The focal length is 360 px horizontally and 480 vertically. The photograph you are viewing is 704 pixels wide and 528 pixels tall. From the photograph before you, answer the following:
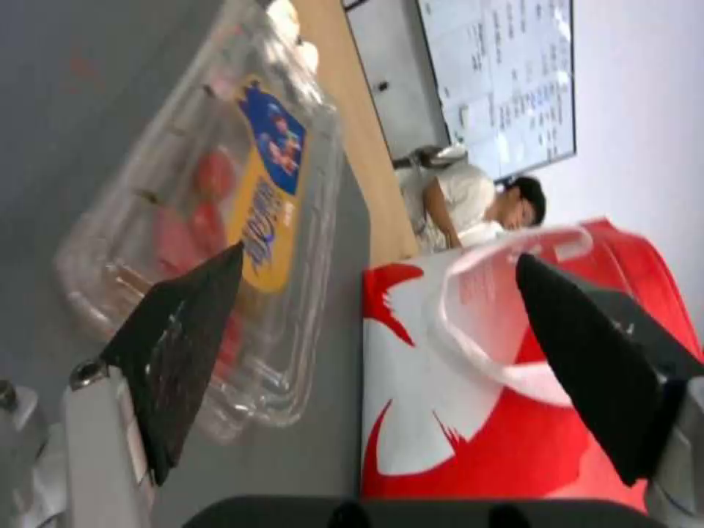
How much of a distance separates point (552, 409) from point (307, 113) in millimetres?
313

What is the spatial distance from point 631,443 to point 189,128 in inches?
9.30

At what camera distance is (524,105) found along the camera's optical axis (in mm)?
2873

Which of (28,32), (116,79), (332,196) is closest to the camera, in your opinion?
(28,32)

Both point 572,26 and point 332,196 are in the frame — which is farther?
point 572,26

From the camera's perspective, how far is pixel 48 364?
0.131 metres

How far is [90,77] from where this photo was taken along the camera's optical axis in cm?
16.6

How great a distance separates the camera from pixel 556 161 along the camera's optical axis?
9.927 ft

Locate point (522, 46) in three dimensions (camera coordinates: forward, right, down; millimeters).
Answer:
(2642, 1276, -1233)

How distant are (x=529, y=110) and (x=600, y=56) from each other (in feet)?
1.692

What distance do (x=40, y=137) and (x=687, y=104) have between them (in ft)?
12.206

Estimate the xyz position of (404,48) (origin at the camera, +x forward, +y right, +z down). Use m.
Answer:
(2.988, 0.445, -1.379)

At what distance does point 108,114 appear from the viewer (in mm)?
171

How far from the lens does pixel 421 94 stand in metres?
3.207

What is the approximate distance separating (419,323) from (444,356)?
0.044 m

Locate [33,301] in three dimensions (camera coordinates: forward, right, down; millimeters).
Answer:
(130, -117, 9)

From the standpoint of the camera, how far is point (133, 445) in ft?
0.218

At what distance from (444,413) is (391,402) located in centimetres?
5.6

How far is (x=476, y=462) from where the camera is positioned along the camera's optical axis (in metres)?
0.270

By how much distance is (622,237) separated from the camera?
28.1cm

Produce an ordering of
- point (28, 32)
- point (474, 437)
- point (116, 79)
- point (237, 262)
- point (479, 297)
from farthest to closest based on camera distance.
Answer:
point (479, 297)
point (474, 437)
point (116, 79)
point (28, 32)
point (237, 262)

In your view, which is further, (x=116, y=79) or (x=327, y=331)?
(x=327, y=331)

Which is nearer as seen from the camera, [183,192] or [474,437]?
[183,192]
